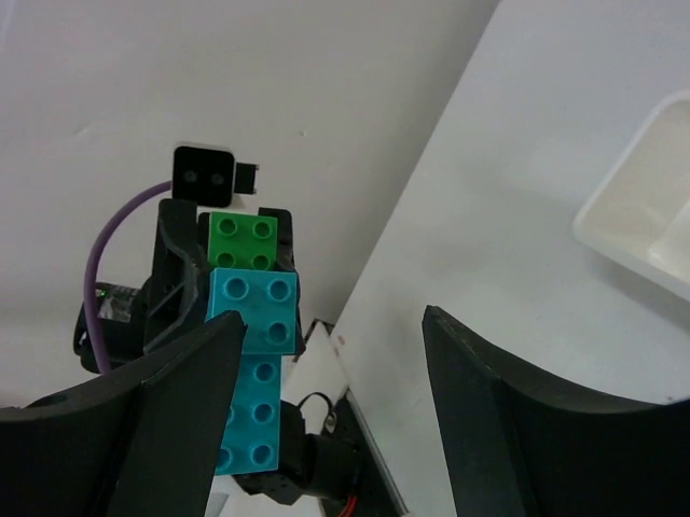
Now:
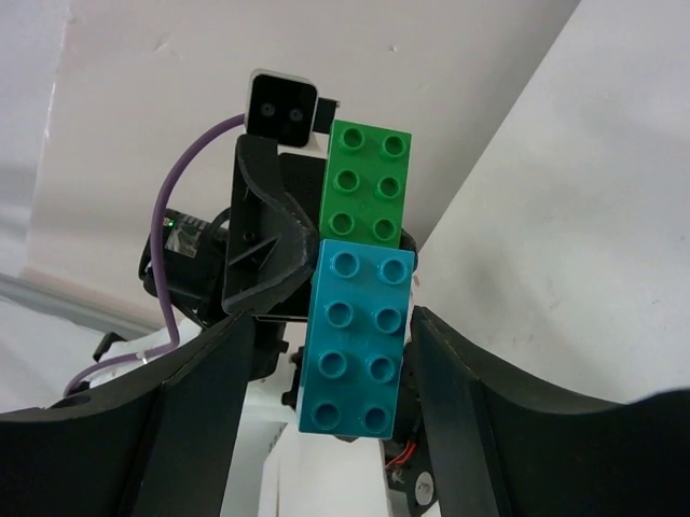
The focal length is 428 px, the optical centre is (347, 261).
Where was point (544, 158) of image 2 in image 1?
[440, 219]
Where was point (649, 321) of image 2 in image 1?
[535, 336]
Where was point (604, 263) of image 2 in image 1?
[496, 296]
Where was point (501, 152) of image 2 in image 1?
[404, 218]
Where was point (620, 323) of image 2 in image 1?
[515, 343]
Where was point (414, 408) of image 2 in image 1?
[350, 460]
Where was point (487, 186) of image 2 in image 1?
[396, 248]
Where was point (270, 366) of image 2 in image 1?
hidden
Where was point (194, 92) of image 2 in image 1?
[114, 173]
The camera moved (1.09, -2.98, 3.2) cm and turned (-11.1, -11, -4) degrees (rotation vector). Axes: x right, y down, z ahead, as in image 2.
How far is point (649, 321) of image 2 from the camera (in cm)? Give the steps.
In image 1: (535, 336)
Lens distortion: small
Corrected for the turn = (535, 336) rotated by (11.1, 11, 4) degrees = (635, 273)
Disparity in y = 273 - 321 = -48 px
Pixels from centre = 273 - 261 = 12 px
Depth = (focal length * move down - pixels from centre * move ahead) / disparity = (428 * (-2.98) - 12 * 3.2) / (-48) = (-1275.44 - 38.4) / (-48) = -1313.84 / (-48) = 27.4 cm
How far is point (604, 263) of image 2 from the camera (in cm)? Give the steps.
In image 1: (496, 296)
Lens distortion: small
Corrected for the turn = (496, 296) rotated by (11.1, 11, 4) degrees = (596, 226)
Disparity in y = 226 - 263 = -37 px
Pixels from centre = 226 - 261 = -35 px
Depth = (focal length * move down - pixels from centre * move ahead) / disparity = (428 * (-2.98) - (-35) * 3.2) / (-37) = (-1275.44 - (-112)) / (-37) = -1163.44 / (-37) = 31.4 cm
